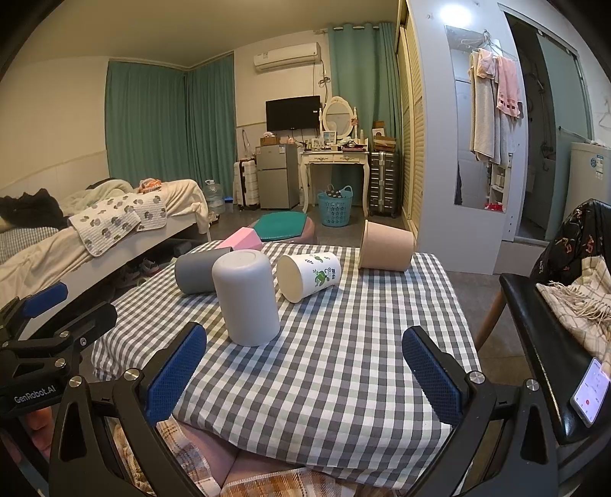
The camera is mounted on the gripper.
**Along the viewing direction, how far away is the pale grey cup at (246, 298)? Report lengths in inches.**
9.6 inches

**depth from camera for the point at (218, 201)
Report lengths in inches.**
113.9 inches

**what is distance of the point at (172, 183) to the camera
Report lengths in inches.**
61.1 inches

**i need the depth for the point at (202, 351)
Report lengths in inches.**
3.9 inches

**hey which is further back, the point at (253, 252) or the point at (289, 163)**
the point at (289, 163)

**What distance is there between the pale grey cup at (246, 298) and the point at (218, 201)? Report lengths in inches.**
116.7 inches

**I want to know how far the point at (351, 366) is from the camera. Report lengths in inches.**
9.0 inches

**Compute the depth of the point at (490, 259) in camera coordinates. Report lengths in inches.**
47.8 inches

